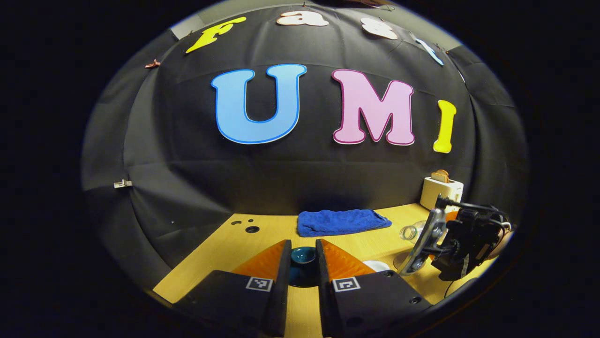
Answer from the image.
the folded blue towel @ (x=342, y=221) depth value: 50 cm
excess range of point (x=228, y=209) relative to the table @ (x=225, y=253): 24 cm
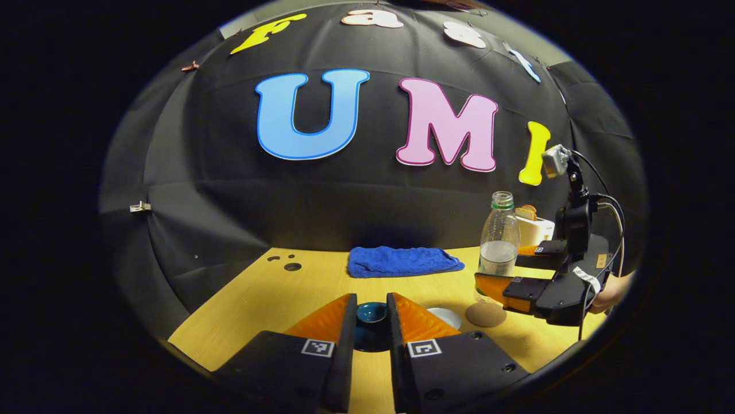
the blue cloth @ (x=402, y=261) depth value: 51 cm
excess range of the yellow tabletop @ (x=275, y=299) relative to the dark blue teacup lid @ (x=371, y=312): 20 cm
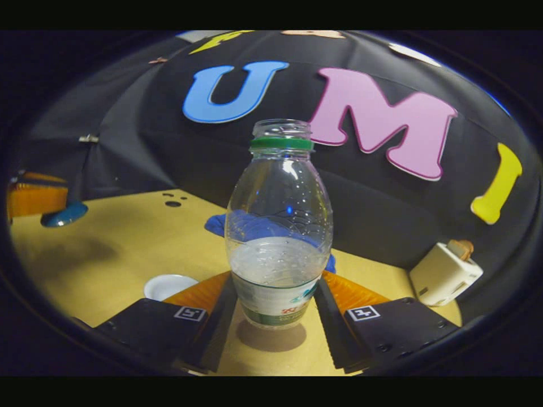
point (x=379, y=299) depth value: 8 cm
